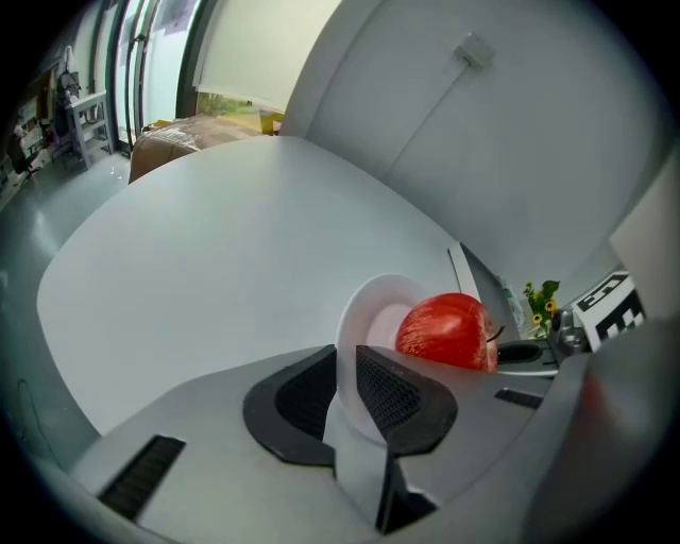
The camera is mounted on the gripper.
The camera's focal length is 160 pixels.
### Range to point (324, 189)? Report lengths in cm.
about 24.8 cm

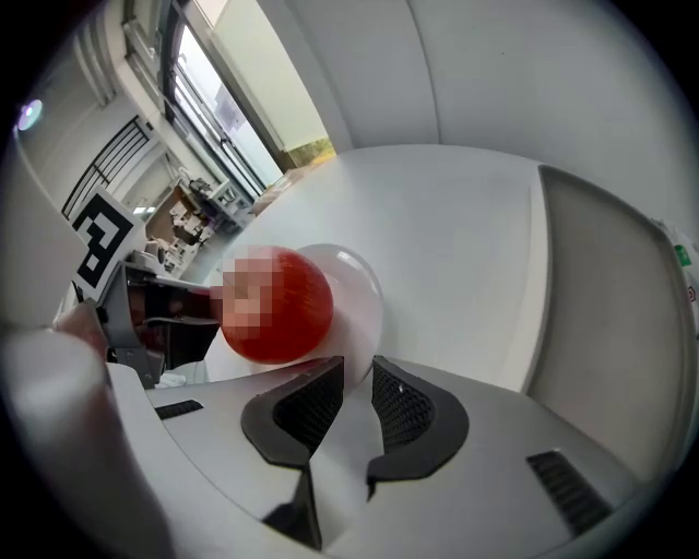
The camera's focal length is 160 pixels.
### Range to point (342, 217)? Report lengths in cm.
about 24.2 cm

